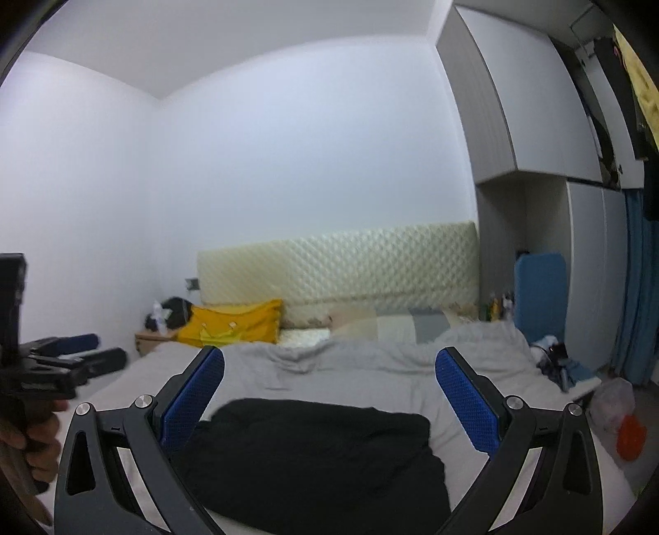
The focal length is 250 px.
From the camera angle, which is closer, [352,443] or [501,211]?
[352,443]

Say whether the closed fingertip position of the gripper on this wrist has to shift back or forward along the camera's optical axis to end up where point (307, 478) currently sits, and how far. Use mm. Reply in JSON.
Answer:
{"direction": "forward", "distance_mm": 176}

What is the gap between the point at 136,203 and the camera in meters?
1.412

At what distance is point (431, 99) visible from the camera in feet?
3.916

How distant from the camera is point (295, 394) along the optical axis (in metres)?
0.776

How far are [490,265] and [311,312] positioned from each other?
1081 millimetres

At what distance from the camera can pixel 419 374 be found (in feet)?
2.535

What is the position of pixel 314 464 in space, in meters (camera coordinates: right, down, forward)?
(-0.022, 0.312, 0.332)

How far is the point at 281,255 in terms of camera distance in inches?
55.67

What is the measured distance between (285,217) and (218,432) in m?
1.231

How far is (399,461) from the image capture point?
34.0 centimetres

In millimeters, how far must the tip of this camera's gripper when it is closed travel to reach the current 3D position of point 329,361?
840

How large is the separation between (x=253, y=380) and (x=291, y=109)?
1.522m

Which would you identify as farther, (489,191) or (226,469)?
(489,191)

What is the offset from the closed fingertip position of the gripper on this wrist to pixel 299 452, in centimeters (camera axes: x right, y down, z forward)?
(-5.1, 27.3, 23.4)

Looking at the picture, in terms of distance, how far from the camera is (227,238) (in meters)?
1.530

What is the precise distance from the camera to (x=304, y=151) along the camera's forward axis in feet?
4.527

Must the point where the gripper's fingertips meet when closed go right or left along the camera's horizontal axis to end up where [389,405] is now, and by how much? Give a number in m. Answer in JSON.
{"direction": "right", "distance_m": 0.182}

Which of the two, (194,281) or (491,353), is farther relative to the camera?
(194,281)

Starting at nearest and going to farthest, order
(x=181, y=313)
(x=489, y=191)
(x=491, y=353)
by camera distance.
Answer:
1. (x=491, y=353)
2. (x=489, y=191)
3. (x=181, y=313)

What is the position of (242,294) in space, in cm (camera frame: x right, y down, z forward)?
(-51.5, 11.2, 146.9)

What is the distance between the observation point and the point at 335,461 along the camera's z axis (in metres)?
0.342

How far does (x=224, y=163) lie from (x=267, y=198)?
1.416 ft

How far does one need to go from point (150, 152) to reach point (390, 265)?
2034 mm

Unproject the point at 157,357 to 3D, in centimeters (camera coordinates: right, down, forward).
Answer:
(-85.1, 40.7, 100.5)

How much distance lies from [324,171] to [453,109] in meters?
0.917

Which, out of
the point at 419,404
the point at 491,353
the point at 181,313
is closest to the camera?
the point at 419,404
